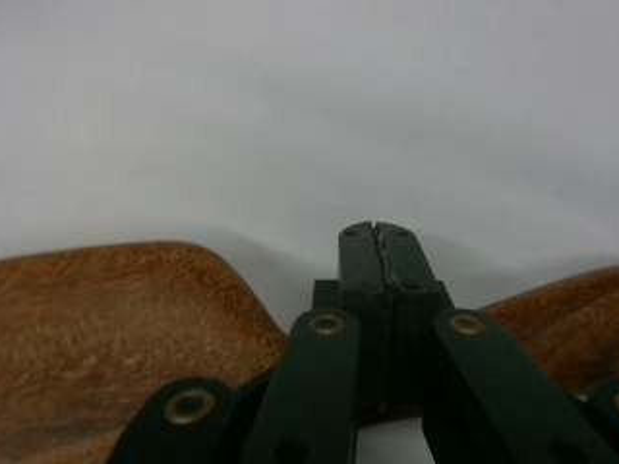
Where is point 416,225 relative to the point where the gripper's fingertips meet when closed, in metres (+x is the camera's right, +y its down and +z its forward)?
(0.016, -0.008, 0.014)

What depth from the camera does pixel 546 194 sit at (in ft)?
0.407

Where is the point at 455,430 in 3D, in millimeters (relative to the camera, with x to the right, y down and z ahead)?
(23, 31, 64)

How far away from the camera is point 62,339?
101mm

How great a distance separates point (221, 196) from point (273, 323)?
0.167 feet

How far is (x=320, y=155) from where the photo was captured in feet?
0.441

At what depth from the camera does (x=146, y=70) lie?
15.0 centimetres

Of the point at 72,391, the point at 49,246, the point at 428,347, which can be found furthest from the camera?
the point at 49,246

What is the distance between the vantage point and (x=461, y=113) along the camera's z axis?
134mm

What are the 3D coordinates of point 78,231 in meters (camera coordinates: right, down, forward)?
(-0.071, 0.000, 0.135)

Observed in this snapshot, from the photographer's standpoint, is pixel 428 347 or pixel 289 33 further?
pixel 289 33

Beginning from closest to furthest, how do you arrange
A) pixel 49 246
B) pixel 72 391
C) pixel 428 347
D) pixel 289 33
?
pixel 428 347 < pixel 72 391 < pixel 49 246 < pixel 289 33

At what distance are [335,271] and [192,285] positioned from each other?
4.0 centimetres

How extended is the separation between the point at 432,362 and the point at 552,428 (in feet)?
0.080

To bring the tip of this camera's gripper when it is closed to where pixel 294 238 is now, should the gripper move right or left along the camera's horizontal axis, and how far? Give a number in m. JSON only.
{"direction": "left", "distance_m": 0.021}

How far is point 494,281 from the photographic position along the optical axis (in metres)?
0.119

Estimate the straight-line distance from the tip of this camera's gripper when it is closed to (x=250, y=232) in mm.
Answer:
39

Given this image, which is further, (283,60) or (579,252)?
(283,60)

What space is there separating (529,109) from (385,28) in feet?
0.185

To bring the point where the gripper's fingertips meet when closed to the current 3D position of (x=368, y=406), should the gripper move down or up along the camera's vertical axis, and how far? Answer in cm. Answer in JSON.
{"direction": "down", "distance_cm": 2.7}

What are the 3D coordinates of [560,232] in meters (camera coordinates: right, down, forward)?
(0.075, 0.000, 0.120)

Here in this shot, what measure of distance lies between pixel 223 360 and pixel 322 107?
3.37 inches

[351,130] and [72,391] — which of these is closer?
[72,391]

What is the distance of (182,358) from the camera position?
0.321ft

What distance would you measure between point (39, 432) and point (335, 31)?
14.3cm

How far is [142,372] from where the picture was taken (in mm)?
98

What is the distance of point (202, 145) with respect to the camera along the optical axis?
139 mm
